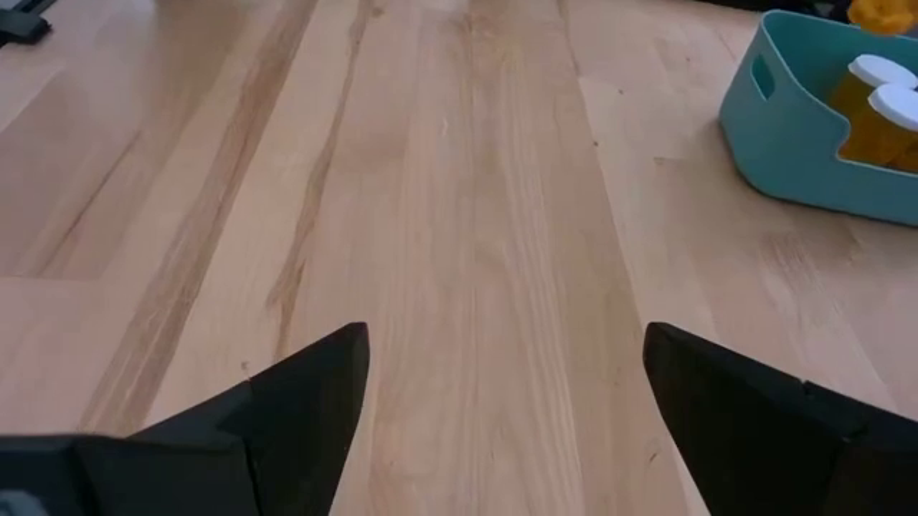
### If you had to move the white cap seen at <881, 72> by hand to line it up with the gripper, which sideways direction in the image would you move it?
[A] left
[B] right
[A]

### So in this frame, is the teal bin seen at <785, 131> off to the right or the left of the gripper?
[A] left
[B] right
[B]

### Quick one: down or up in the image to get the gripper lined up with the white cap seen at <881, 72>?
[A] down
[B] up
[B]

